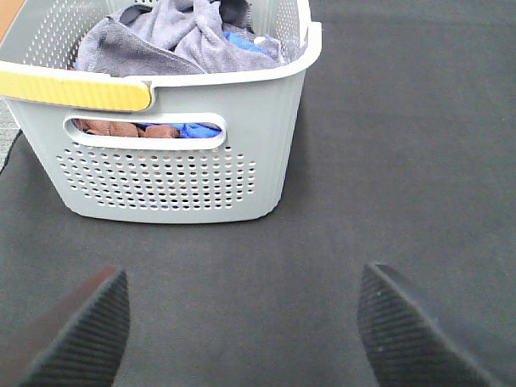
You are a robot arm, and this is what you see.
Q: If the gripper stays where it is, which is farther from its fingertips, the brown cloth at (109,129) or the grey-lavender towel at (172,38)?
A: grey-lavender towel
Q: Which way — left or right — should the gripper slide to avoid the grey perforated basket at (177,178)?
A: right
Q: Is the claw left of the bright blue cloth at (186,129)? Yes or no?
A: No.
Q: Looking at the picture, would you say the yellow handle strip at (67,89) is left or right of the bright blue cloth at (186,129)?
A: left
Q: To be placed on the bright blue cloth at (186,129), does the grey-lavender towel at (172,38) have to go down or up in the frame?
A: down
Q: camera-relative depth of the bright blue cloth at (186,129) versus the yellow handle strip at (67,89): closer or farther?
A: farther
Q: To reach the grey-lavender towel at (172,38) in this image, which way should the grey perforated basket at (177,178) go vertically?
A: up
